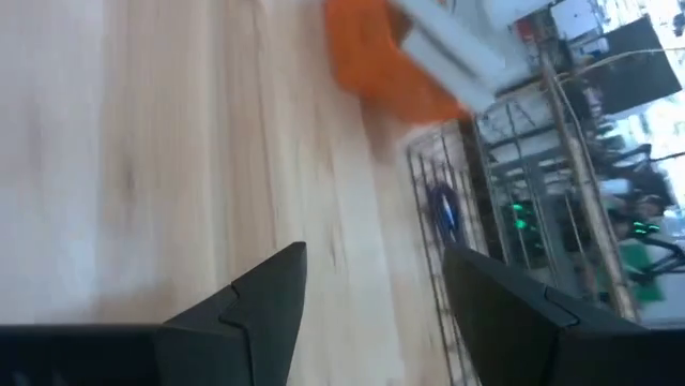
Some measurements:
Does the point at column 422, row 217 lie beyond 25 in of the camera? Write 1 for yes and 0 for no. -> 0
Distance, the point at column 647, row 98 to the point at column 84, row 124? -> 342.3 cm
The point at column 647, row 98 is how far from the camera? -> 254.3 cm
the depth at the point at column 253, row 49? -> 19.6 cm
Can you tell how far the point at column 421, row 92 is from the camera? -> 26.1 cm
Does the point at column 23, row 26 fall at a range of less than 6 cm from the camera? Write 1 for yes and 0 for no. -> 0
